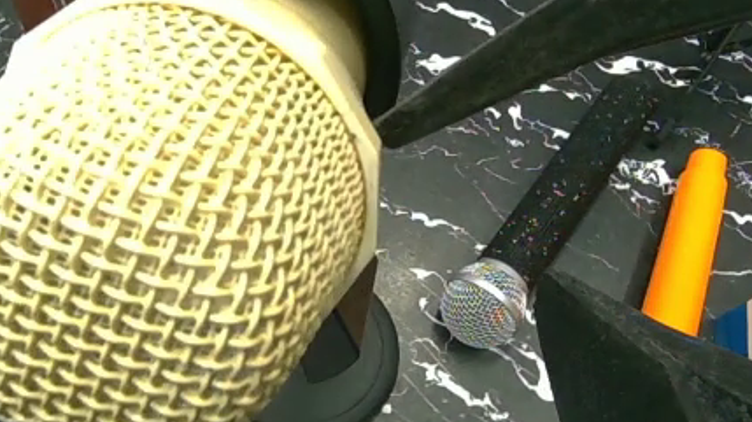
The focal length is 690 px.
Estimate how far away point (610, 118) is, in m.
0.480
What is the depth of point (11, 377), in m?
0.060
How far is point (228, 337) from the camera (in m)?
0.060
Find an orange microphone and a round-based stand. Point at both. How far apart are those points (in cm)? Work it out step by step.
Orange microphone: pixel (673, 302), depth ≈ 42.0 cm
Round-based stand: pixel (318, 410), depth ≈ 41.0 cm
Gap across the image ≈ 22.7 cm
Depth gap = 42.0 − 41.0 = 1.0 cm
Straight-line distance = √(gap across the image² + depth gap²) = √(22.7² + 1.0²) = 22.7 cm
